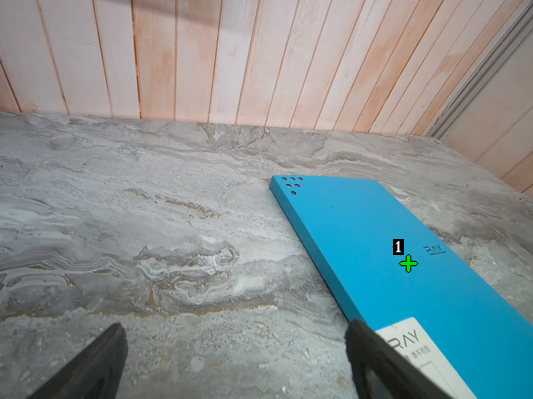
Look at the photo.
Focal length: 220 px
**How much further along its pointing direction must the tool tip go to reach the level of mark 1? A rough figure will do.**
0.15 metres

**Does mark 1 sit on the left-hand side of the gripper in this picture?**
No

